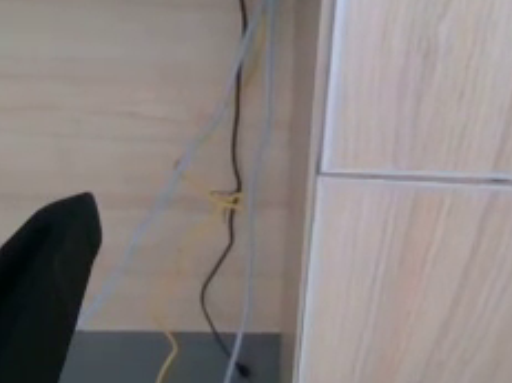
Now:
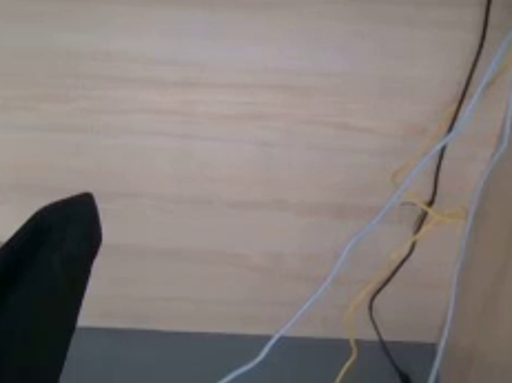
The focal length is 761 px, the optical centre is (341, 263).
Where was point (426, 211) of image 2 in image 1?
[231, 199]
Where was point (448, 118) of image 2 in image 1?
[233, 103]
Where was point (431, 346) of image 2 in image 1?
[273, 338]
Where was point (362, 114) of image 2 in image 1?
[148, 102]
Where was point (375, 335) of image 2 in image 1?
[208, 327]
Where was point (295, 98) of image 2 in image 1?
[78, 87]
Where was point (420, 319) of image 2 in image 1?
[257, 311]
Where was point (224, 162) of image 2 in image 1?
[21, 155]
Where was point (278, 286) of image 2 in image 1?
[107, 281]
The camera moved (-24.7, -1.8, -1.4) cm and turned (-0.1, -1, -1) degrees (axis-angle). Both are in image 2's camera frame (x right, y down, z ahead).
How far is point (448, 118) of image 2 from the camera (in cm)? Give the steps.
In image 1: (233, 103)
Lens distortion: small
Corrected for the turn = (233, 103) rotated by (0.1, 1, 1) degrees = (249, 100)
Disparity in x = 249 - 448 = -199 px
Pixels from centre = 249 - 341 = -92 px
Depth = (focal length · move right - pixels from centre · move ahead) / disparity = (761 · (-24.7) - (-92) · (-1.4)) / (-199) = (-18796.7 - 128.8) / (-199) = -18925.5 / (-199) = 95.1 cm
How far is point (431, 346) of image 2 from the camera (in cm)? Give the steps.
In image 1: (273, 338)
Lens distortion: small
Corrected for the turn = (273, 338) rotated by (0.1, 1, 1) degrees = (285, 335)
Disparity in x = 285 - 431 = -146 px
Pixels from centre = 285 - 341 = -56 px
Depth = (focal length · move right - pixels from centre · move ahead) / disparity = (761 · (-24.7) - (-56) · (-1.4)) / (-146) = (-18796.7 - 78.4) / (-146) = -18875.1 / (-146) = 129.3 cm
